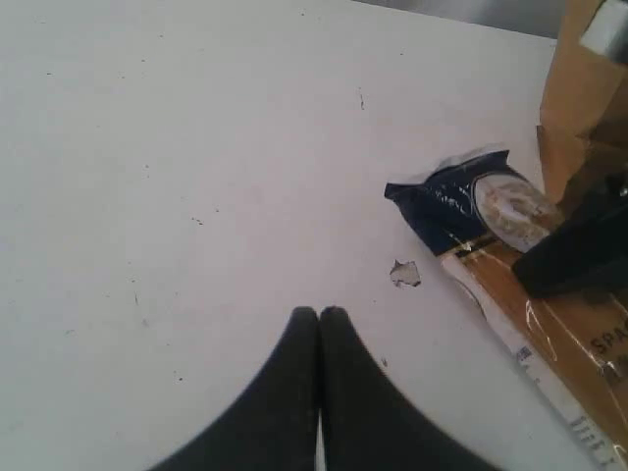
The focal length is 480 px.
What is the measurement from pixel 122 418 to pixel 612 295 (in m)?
0.279

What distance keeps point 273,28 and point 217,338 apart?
0.403 metres

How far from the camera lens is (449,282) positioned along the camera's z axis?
0.321 meters

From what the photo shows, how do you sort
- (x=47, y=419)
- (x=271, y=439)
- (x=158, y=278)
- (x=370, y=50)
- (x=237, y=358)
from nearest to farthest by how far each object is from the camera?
(x=271, y=439)
(x=47, y=419)
(x=237, y=358)
(x=158, y=278)
(x=370, y=50)

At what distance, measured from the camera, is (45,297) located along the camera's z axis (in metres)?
0.262

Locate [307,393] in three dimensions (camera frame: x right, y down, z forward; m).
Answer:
(-0.001, 0.030, 0.080)

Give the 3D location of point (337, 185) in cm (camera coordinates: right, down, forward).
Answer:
(1.9, -2.1, 37.1)

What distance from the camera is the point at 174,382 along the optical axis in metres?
0.240

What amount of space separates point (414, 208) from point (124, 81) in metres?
0.280

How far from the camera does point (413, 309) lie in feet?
0.978

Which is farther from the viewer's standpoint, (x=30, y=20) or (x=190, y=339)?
(x=30, y=20)

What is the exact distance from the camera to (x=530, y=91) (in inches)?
21.61

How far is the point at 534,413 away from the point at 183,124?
0.318 m

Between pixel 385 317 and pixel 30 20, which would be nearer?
pixel 385 317

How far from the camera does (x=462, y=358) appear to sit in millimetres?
278

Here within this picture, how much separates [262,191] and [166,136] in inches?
3.69

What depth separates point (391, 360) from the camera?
0.269m

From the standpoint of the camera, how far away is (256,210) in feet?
1.104

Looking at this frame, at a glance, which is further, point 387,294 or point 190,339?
point 387,294

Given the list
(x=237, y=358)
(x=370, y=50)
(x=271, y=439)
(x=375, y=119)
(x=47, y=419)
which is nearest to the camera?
(x=271, y=439)

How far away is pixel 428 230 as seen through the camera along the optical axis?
30.8 centimetres

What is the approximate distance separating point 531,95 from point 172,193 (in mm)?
414

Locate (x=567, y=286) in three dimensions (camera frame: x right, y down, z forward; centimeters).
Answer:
(13.5, 3.8, 25.8)
